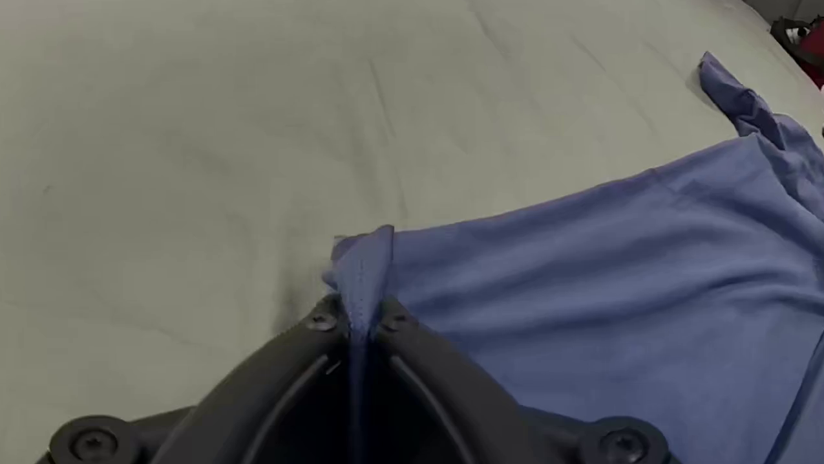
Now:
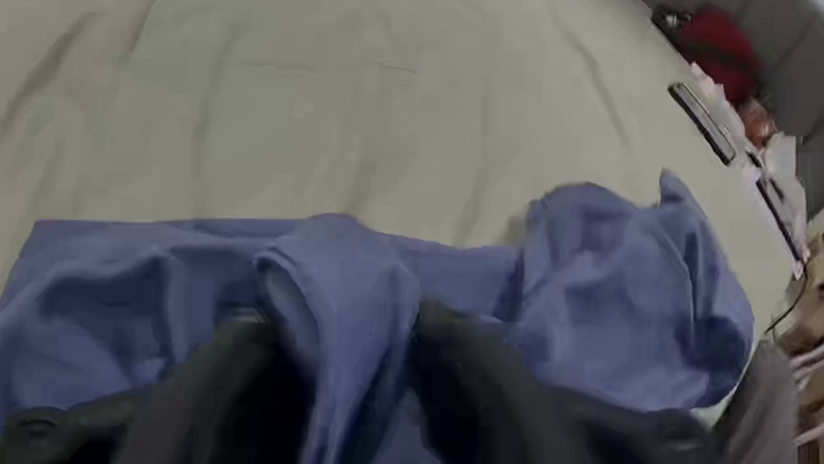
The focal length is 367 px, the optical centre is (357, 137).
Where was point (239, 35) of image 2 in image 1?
[567, 236]
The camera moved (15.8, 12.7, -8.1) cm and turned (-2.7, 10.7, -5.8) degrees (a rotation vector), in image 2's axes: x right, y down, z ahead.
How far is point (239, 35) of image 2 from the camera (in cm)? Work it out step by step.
Match in image 1: (567, 236)
Lens distortion: too large to triangulate
Estimated depth ≈ 26.2 cm
